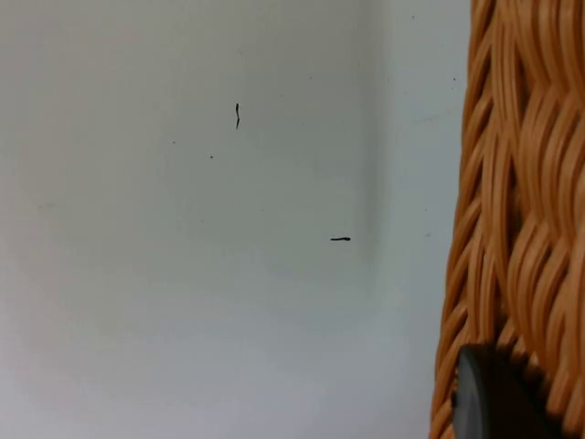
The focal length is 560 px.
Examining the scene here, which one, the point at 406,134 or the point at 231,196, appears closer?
the point at 231,196

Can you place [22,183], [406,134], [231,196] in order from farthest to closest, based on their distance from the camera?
[406,134] > [231,196] > [22,183]

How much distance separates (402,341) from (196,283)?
155 millimetres

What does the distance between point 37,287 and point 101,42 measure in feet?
0.41

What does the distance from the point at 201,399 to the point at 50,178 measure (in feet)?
0.50

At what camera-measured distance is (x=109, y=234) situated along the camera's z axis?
0.970ft

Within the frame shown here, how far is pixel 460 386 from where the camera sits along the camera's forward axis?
0.12 m

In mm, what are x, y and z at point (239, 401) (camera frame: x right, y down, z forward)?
(-35, 105, 346)

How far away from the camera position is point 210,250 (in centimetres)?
32.0

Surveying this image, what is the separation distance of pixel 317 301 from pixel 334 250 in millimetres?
34

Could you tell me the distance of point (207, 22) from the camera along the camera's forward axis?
29.6cm

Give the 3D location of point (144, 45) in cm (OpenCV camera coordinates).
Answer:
(-7.6, -9.3, 28.5)

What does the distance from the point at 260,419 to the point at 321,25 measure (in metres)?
0.24

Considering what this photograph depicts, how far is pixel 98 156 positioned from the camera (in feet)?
0.94

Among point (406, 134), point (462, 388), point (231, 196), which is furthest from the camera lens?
point (406, 134)

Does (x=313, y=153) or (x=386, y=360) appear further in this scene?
(x=386, y=360)

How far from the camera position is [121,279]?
30.3cm

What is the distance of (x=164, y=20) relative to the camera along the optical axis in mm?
287

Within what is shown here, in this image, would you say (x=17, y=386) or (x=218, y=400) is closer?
(x=17, y=386)

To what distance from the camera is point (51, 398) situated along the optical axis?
30.0 centimetres

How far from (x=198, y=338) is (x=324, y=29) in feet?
0.63

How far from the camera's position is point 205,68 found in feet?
0.98

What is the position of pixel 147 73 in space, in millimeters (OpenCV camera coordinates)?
(-76, -80, 288)
